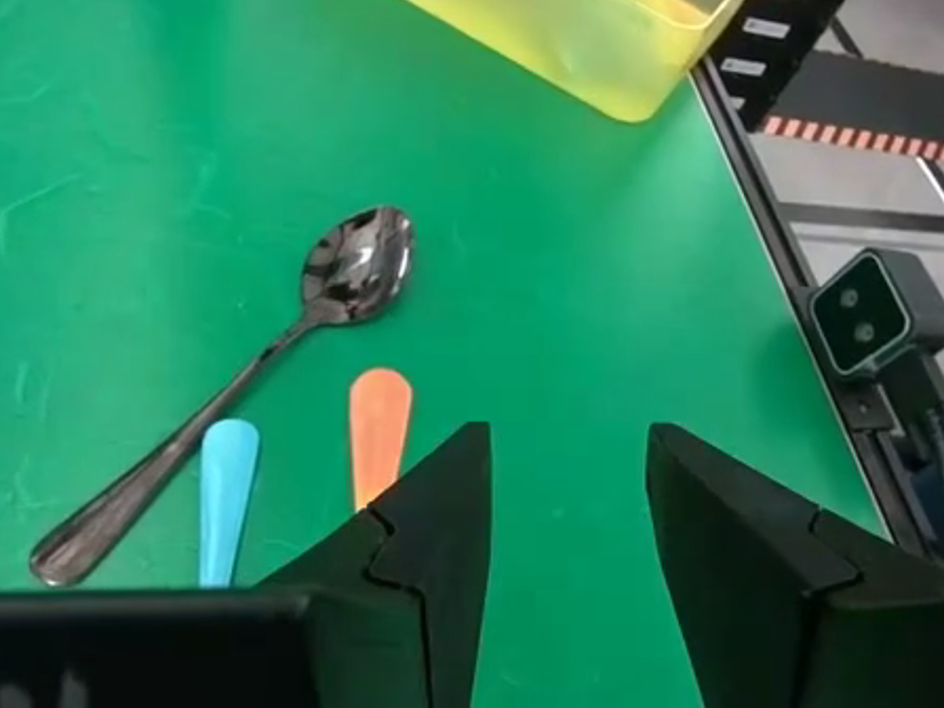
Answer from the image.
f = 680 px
Would someone who claims the light blue handle @ (232, 435) lies left of the image centre be mistaken?
1) yes 2) no
2) no
Moving the center of a region of interest from the orange-handled spoon @ (382, 392) over to the light blue handle @ (232, 435), is the horizontal move to the left or right?
1) right 2) left
2) left
Would a small rightward step of the gripper, as seen by the wrist camera, shrink its side-to-side gap to the orange-handled spoon @ (382, 392)?
1) yes 2) no
2) no
